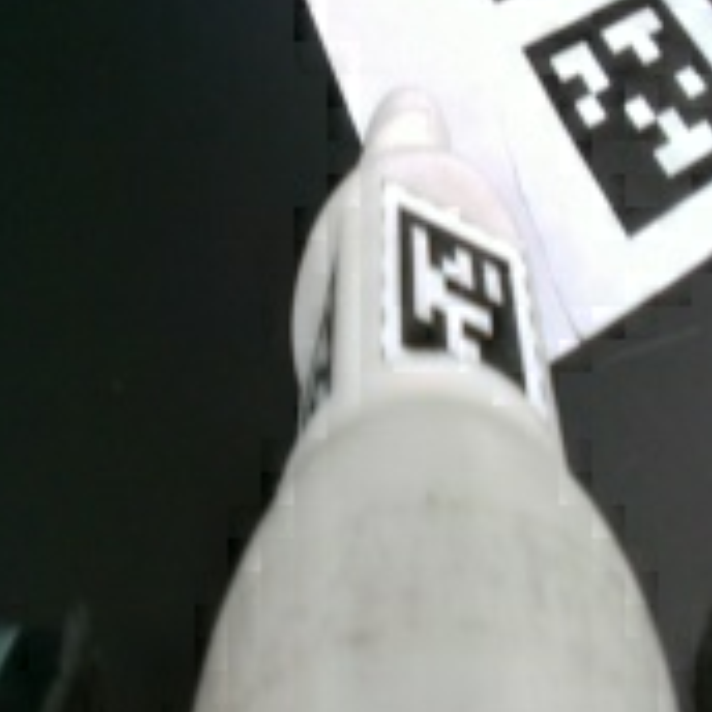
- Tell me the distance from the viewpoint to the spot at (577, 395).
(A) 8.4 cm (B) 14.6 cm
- B
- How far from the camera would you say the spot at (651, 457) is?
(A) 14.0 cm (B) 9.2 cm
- A
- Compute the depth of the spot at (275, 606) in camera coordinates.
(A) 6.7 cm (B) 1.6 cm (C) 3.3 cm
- A
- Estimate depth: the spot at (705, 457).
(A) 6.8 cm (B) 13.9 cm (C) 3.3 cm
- B
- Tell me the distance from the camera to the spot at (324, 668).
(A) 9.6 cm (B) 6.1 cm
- B
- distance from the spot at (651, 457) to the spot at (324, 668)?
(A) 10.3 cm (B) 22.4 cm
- A
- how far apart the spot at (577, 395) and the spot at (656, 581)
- 2.8 cm.
